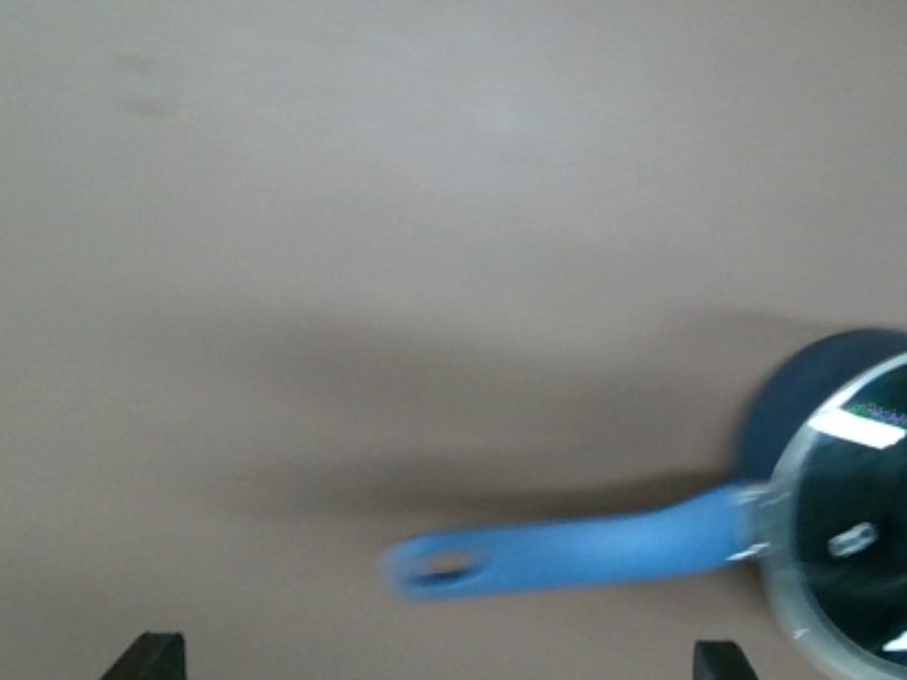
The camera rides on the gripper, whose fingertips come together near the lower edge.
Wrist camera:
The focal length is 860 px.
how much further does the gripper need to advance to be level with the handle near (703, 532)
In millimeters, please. Approximately 235 millimeters.
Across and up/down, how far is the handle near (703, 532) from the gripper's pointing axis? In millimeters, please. It's 107 millimeters to the right and 54 millimeters down in the gripper's frame.
